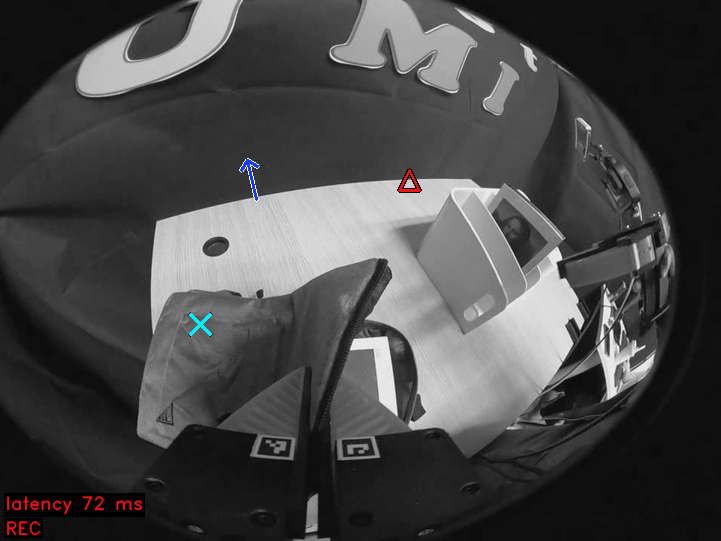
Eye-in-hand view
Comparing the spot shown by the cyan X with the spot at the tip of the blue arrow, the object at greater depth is the spot at the tip of the blue arrow.
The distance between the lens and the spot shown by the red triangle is 0.771 metres.
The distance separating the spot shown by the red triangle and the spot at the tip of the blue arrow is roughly 0.544 metres.
